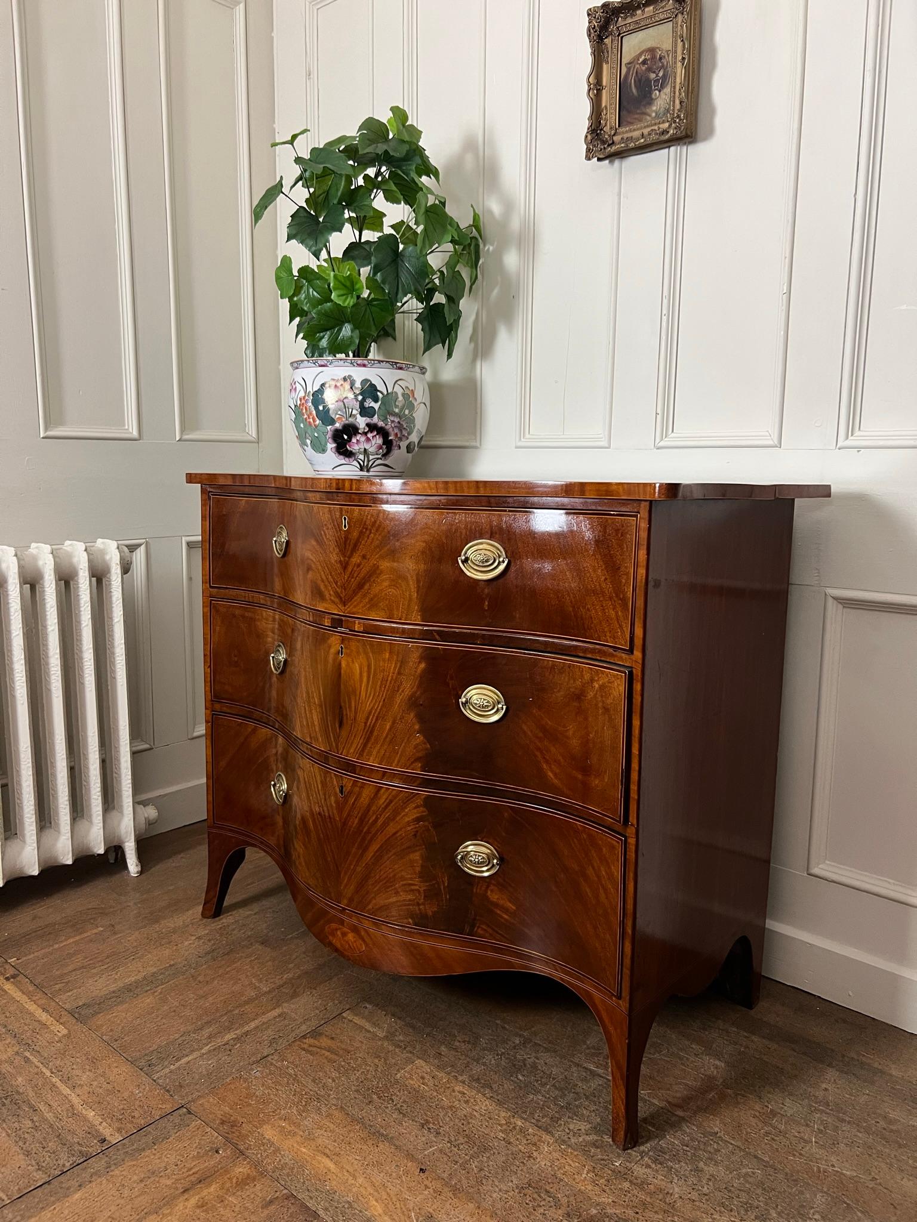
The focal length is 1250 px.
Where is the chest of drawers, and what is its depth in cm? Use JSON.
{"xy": [501, 725], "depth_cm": 196.7}
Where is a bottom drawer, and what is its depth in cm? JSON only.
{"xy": [422, 852], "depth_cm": 205.2}
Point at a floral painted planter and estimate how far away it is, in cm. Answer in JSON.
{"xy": [359, 414], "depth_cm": 239.4}
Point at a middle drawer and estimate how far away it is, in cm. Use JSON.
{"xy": [430, 703], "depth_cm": 201.3}
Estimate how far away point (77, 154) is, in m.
2.72
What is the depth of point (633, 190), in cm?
238.7
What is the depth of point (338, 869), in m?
2.14
